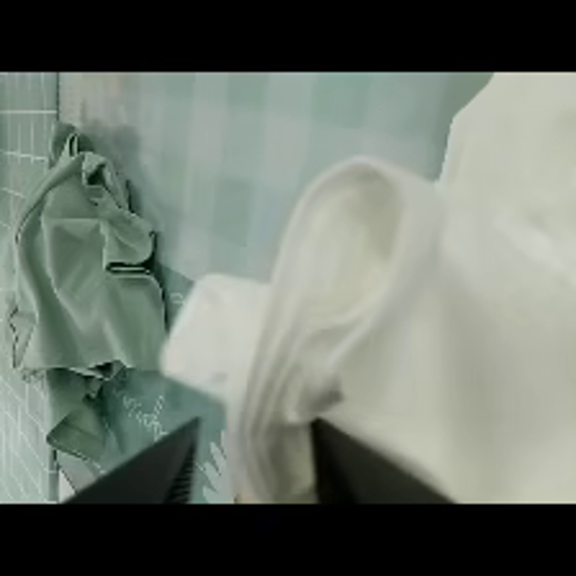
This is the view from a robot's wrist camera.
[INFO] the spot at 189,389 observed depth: 460 millimeters
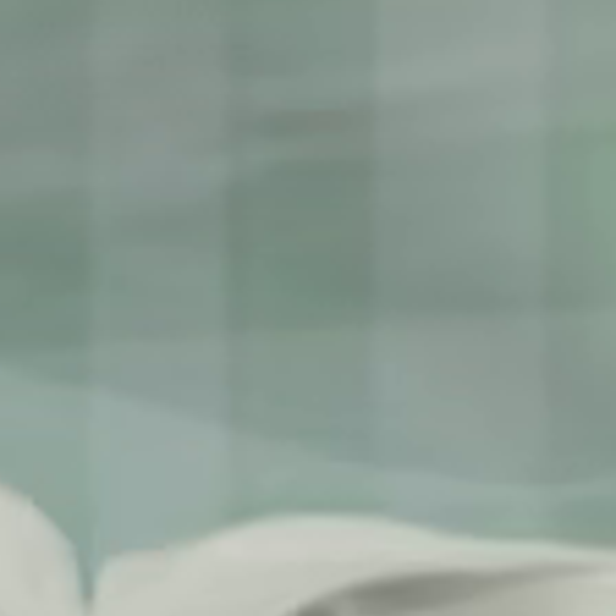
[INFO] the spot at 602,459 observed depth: 291 millimeters
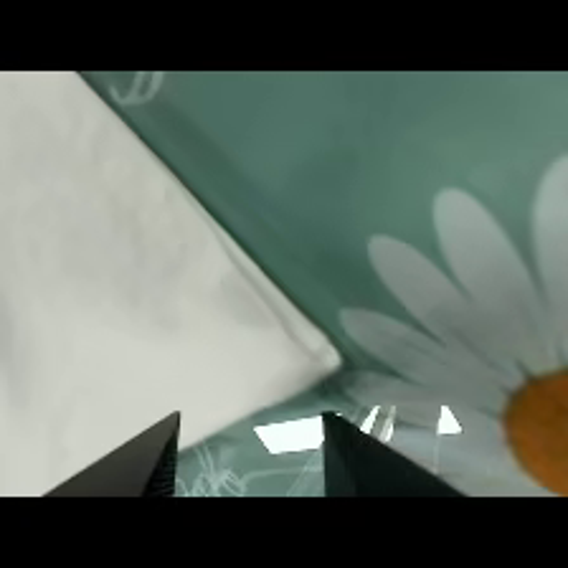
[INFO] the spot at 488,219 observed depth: 121 millimeters
